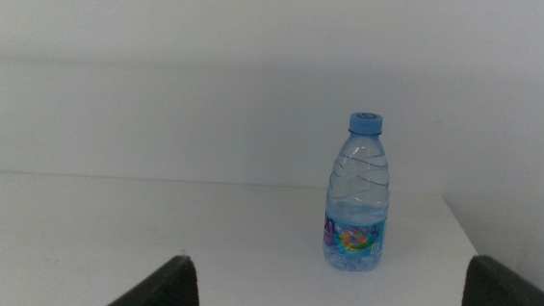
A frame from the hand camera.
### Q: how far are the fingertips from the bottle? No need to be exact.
32 centimetres

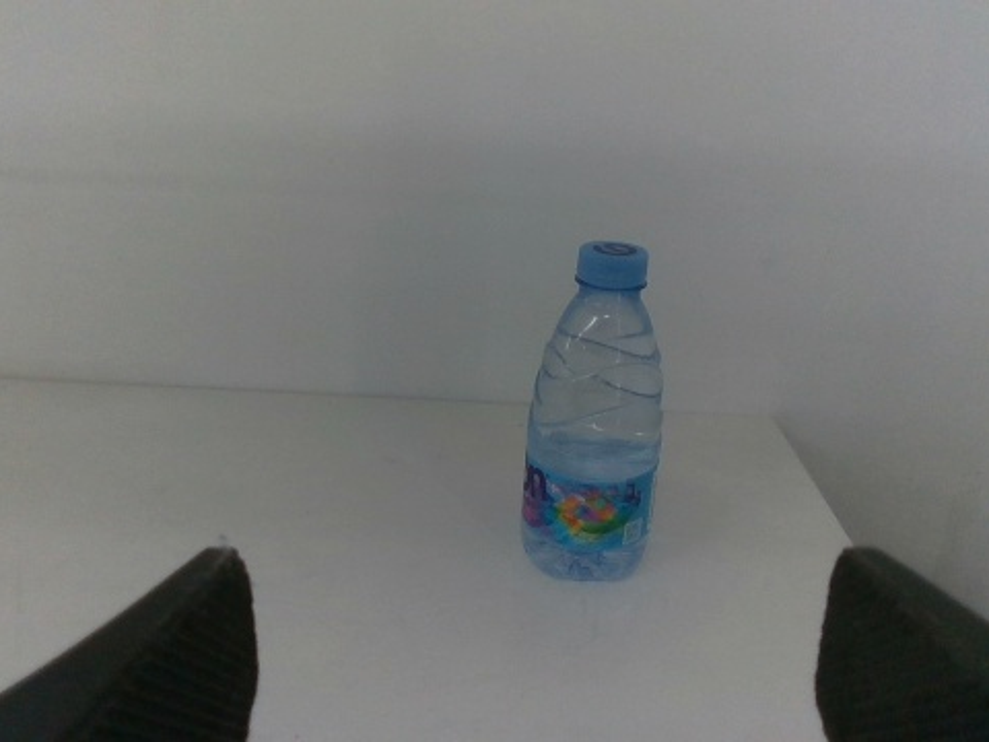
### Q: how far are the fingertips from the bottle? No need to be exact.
32 centimetres

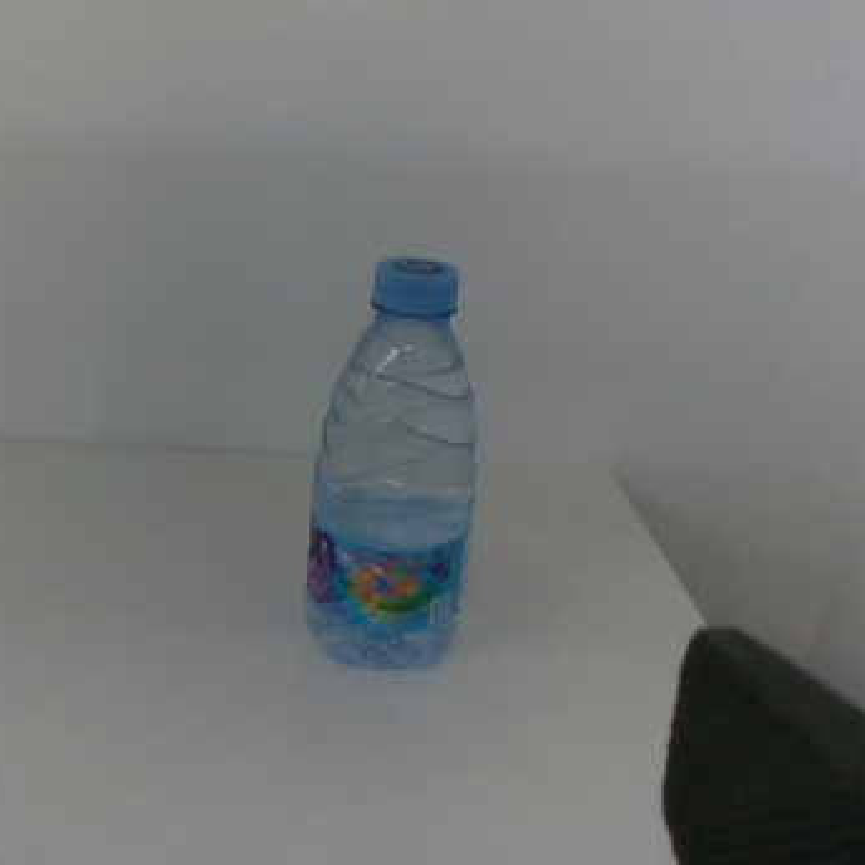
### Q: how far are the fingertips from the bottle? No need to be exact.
32 centimetres

